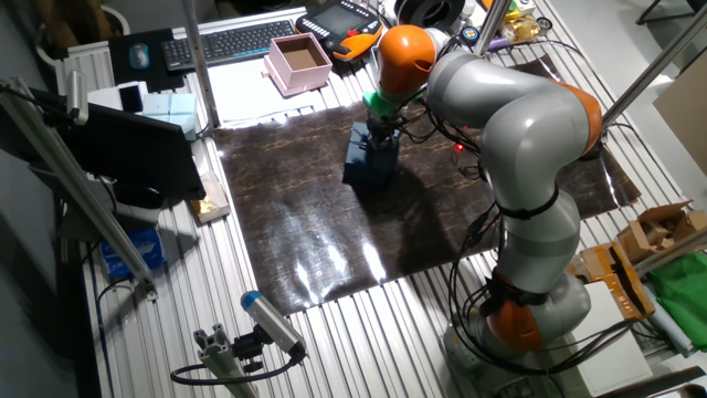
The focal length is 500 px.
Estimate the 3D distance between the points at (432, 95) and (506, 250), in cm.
32.8
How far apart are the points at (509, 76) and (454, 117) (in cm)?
12.1
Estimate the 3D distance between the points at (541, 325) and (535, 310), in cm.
3.8
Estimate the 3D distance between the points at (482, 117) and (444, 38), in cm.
27.2
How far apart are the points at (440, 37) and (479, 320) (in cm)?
61.2
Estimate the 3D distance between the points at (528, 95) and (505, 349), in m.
0.481
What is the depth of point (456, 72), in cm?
93.0
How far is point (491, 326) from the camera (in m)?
0.974
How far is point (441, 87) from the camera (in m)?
0.952
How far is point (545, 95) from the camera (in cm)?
81.5
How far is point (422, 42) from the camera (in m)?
1.055
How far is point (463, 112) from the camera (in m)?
0.930
